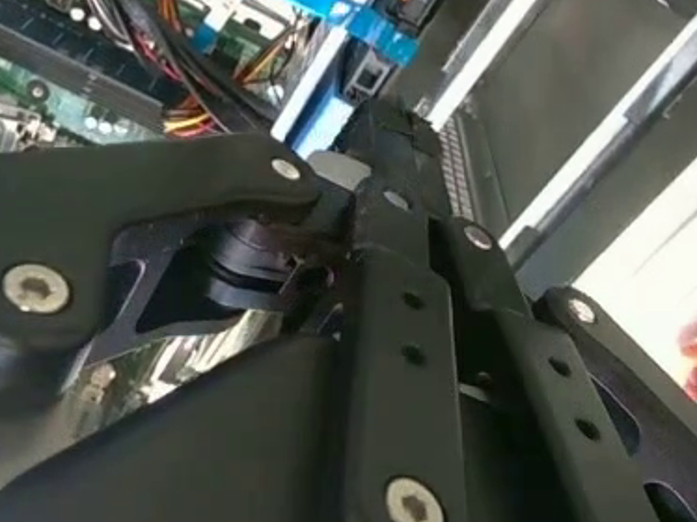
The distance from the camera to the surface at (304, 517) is 0.068 m.
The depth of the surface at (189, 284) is 0.108 m.
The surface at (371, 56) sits 0.214 m from the camera.
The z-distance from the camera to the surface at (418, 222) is 0.125 m.
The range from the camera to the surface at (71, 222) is 0.080 m.
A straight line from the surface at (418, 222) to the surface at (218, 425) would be 0.062 m long.
